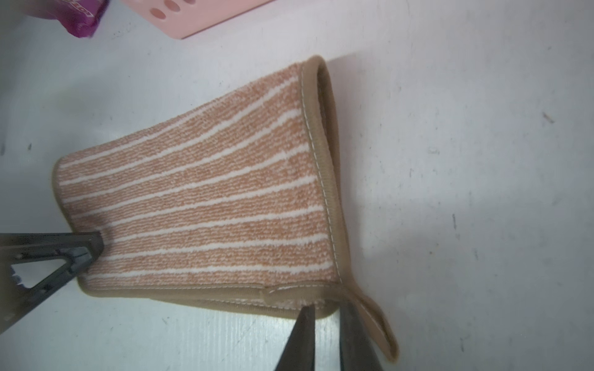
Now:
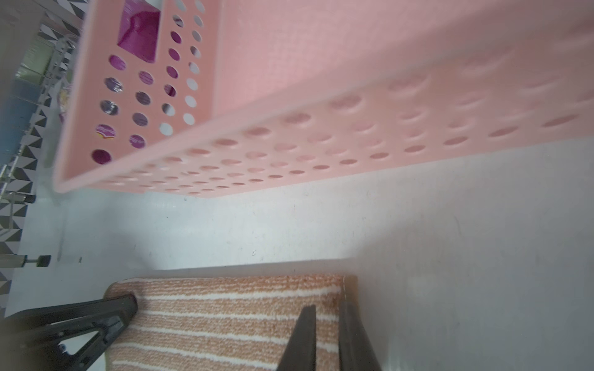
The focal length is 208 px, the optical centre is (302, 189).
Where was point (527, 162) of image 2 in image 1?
out of view
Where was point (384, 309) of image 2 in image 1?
[336, 96]
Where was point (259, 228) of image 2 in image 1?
[226, 60]
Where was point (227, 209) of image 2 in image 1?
[194, 51]
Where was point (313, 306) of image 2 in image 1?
on the gripper
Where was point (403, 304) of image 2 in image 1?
[353, 87]
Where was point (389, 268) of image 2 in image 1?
[343, 61]
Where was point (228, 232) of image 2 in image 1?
[194, 72]
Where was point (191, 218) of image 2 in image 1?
[156, 69]
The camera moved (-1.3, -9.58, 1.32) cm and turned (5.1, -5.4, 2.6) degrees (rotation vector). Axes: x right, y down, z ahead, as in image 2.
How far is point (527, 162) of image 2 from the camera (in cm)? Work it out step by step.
Match in image 1: out of view, so can't triangulate
Estimated depth ≈ 8.8 cm
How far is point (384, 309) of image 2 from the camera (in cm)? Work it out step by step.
Match in image 1: (336, 96)
Lens distortion: small, but non-square pixels can throw off triangulation
Estimated depth ≈ 10.5 cm
